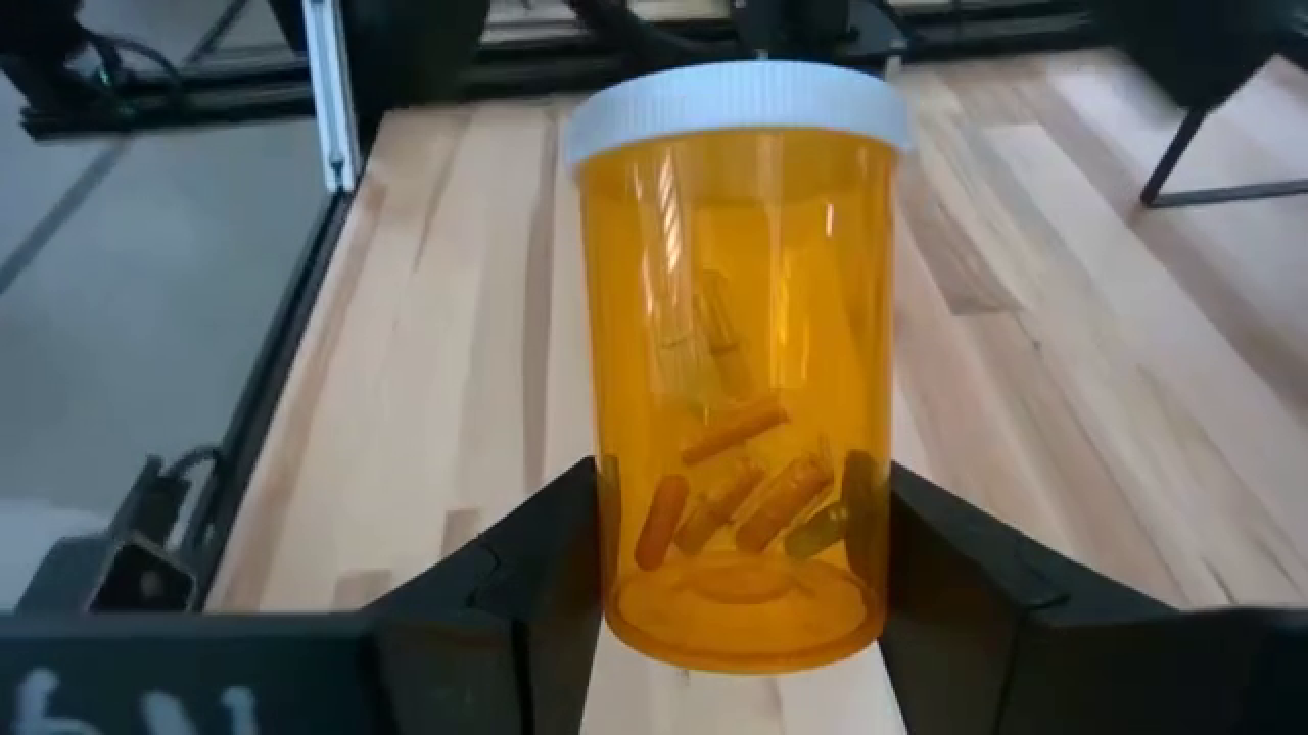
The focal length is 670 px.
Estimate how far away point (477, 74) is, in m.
0.540
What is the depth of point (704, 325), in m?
0.073
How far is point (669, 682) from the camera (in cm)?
24.7
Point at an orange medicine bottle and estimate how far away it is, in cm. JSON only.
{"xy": [736, 388], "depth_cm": 7.3}
